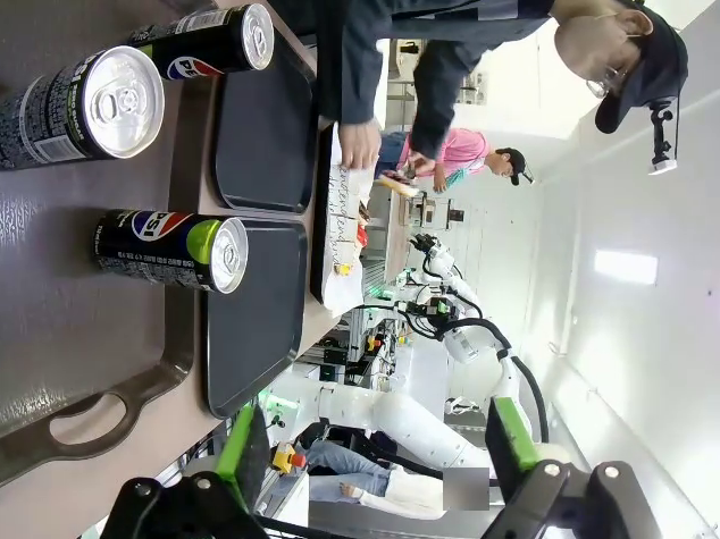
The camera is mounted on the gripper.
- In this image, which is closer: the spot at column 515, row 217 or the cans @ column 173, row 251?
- the cans @ column 173, row 251
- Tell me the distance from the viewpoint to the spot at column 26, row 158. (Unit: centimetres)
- approx. 15.9 cm
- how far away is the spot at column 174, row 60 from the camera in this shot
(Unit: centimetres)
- approx. 25.2 cm
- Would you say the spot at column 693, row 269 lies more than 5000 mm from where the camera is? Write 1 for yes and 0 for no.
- 0
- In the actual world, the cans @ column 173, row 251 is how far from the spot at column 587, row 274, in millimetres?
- approx. 4897 mm
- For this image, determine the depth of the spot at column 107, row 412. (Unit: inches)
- approx. 11.2 in
